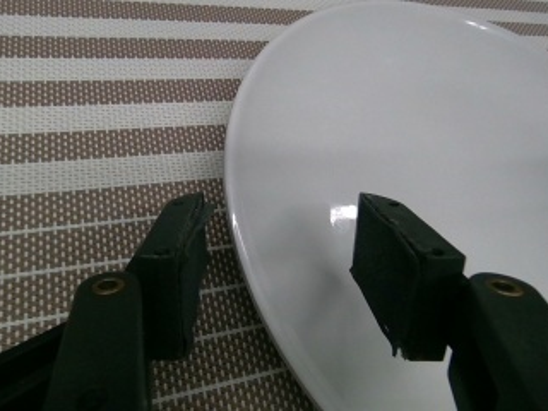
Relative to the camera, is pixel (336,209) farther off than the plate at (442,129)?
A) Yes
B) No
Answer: B
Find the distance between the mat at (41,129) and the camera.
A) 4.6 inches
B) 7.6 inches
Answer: A
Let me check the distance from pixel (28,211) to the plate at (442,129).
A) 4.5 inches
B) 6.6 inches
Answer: B
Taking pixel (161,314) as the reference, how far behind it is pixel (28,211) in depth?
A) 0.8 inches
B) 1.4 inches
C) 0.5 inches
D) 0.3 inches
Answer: B
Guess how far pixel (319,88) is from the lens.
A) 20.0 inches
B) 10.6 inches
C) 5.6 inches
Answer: C
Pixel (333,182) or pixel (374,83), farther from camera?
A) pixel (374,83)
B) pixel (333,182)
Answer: A
